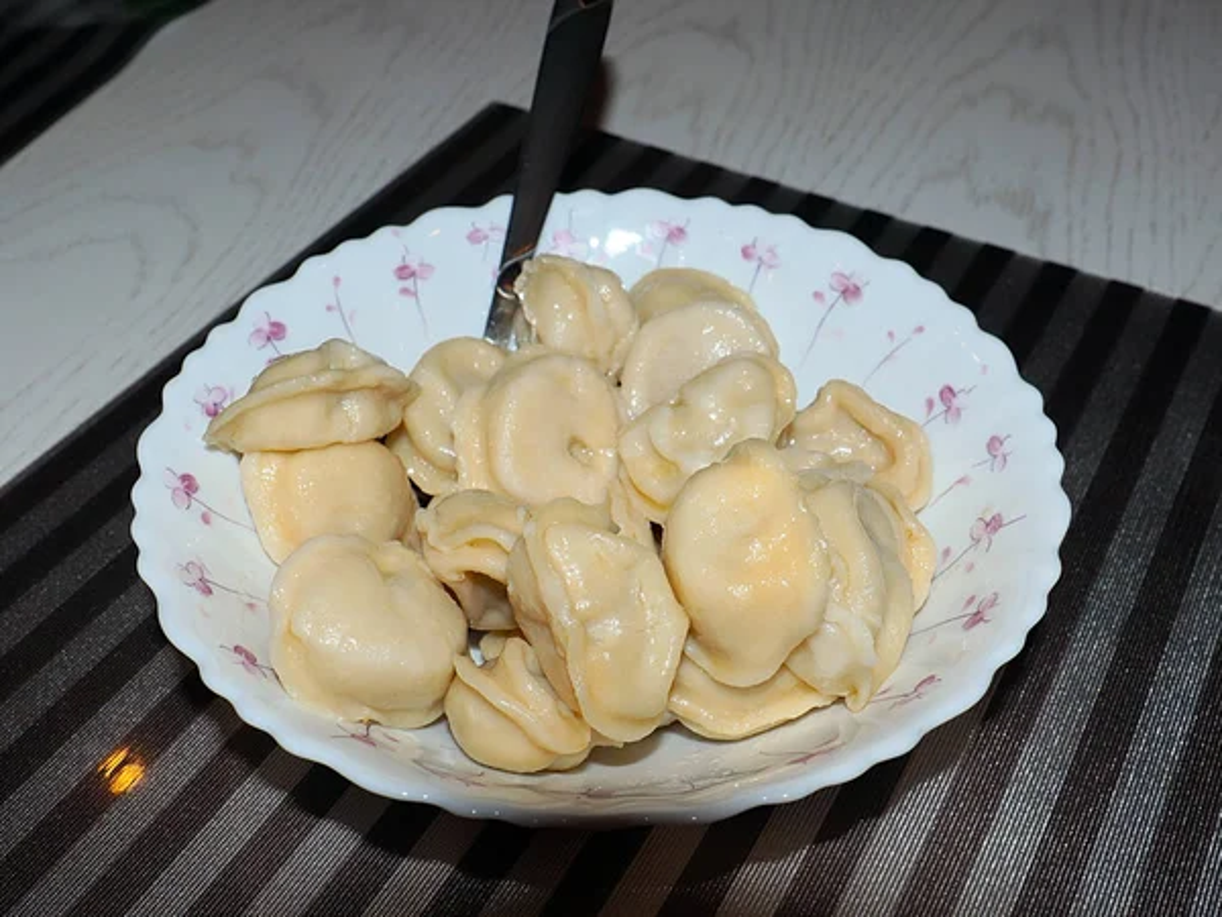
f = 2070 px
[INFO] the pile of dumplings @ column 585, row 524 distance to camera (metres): 0.433
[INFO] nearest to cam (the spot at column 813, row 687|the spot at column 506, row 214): spot at column 813, row 687
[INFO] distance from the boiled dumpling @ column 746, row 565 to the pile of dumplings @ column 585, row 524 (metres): 0.035
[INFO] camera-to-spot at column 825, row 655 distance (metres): 0.430
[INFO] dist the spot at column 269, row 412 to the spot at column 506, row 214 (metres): 0.112
